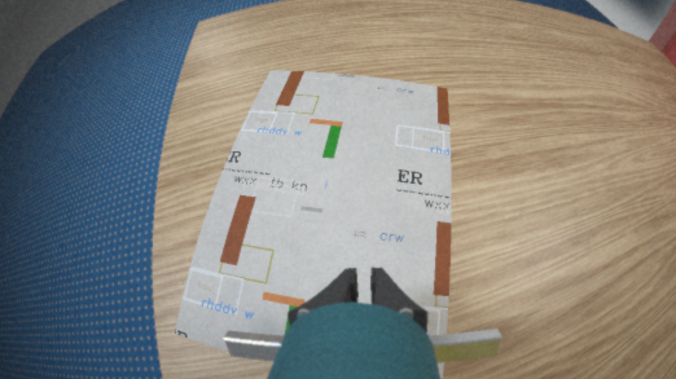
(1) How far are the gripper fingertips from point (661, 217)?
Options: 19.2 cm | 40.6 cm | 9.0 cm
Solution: 40.6 cm
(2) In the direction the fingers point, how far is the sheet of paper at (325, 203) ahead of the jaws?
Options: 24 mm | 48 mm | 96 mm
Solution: 96 mm
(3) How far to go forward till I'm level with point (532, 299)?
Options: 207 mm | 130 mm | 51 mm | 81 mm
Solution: 51 mm
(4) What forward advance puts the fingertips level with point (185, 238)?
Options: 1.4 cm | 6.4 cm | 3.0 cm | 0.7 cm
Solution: 6.4 cm
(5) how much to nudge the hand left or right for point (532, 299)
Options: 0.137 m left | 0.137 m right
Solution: 0.137 m right
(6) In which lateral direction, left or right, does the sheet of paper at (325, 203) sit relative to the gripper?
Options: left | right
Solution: left
